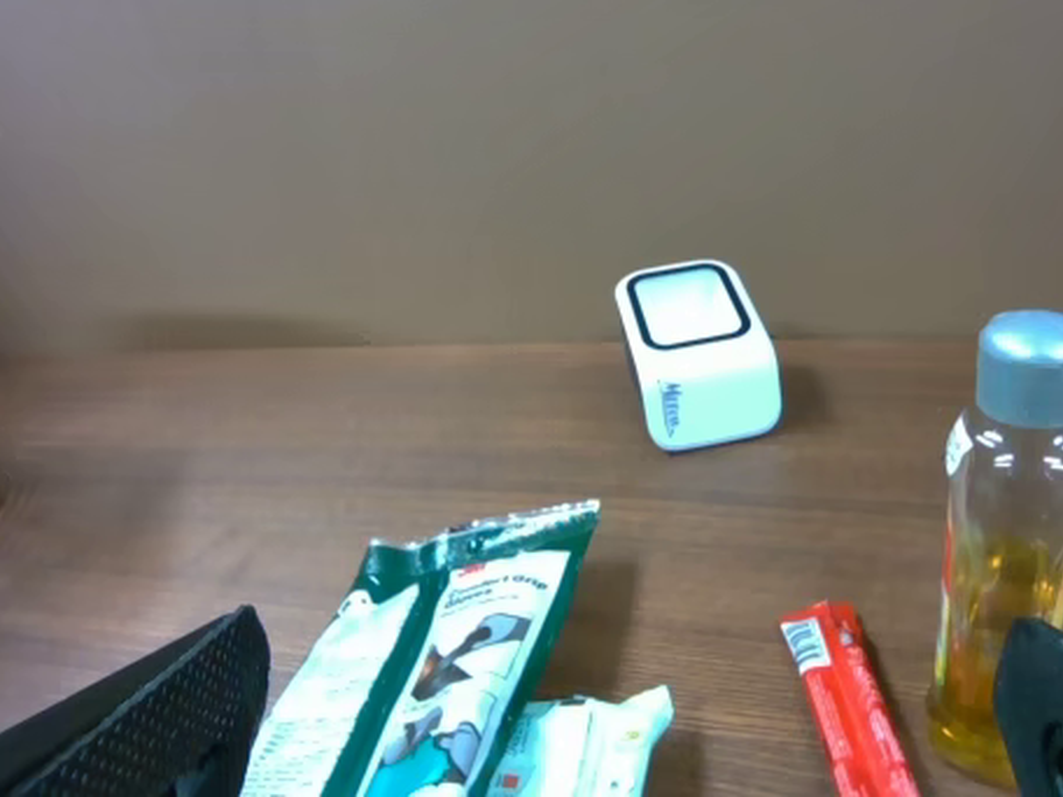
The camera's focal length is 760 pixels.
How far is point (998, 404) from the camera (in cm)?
21.6
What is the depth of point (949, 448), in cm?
23.8
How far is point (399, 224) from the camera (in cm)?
67.8
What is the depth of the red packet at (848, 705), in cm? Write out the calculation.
Actual size: about 2.6 cm
Opposite edges: (816, 717), (880, 695)
Apparent size = sqrt((880 - 816)^2 + (717 - 695)^2) = 68 px
Distance = focal length * actual size / apparent size = 760 * 2.6 / 68 = 29.1 cm
